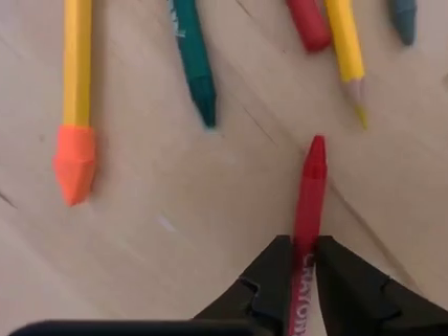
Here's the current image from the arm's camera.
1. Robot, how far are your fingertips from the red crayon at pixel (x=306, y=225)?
About 0.008 meters straight-line.
